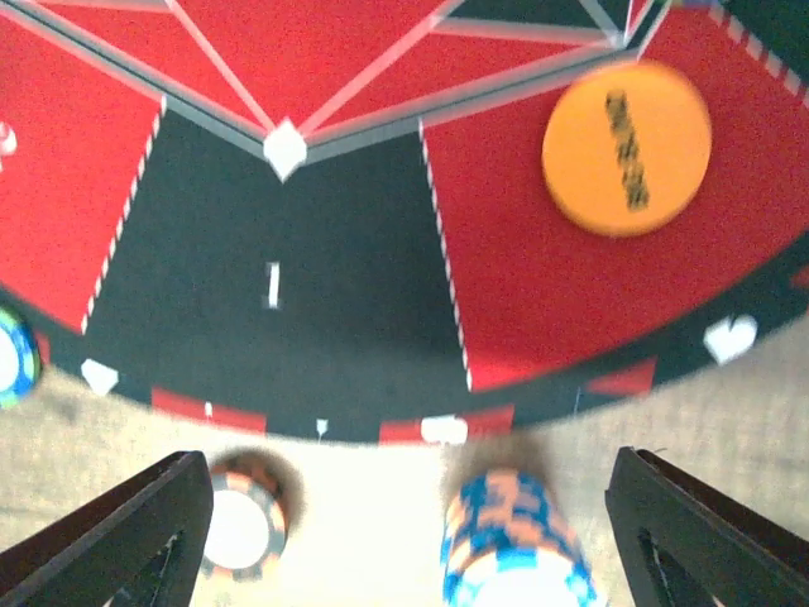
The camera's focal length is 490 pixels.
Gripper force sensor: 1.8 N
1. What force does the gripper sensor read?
1.8 N
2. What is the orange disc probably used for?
Marking a position in a game
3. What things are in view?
A red and black game mat, an orange disc, some round chips including a blue and white stack, and two dark gripper fingers on a wooden-looking surface.
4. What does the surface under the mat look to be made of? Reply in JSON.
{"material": "wood"}
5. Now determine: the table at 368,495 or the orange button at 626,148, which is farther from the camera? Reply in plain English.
In this photo, of the table at 368,495 and the orange button at 626,148, the more distant one is the table.
